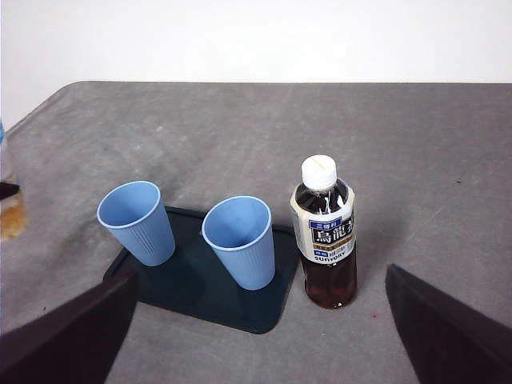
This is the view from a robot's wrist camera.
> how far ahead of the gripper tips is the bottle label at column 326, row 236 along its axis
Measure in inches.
7.8 inches.
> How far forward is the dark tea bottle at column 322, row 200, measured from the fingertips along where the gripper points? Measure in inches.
About 7.8 inches, forward only.
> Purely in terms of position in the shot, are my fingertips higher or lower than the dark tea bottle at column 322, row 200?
The fingertips are lower in the shot.
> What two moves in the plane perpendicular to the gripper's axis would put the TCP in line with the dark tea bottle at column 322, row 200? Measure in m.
It's 0.054 metres to the right and 0.054 metres down.
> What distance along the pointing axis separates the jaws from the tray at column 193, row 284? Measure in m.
Roughly 0.311 metres ahead of the tips.
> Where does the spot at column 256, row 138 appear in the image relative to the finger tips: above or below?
In the image, the spot at column 256, row 138 is above the finger tips.
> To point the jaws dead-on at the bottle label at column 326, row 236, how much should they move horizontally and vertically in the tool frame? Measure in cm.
To center the bottle label at column 326, row 236 on the tool axis, the gripper moves 6.0 centimetres to the right and 9.1 centimetres down.
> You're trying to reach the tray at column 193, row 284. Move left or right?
For the tray at column 193, row 284, it's left.
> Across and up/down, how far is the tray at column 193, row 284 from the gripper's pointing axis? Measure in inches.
To line the gripper up with the tray at column 193, row 284 in its own frame, it should move 3.7 inches to the left and 8.9 inches down.
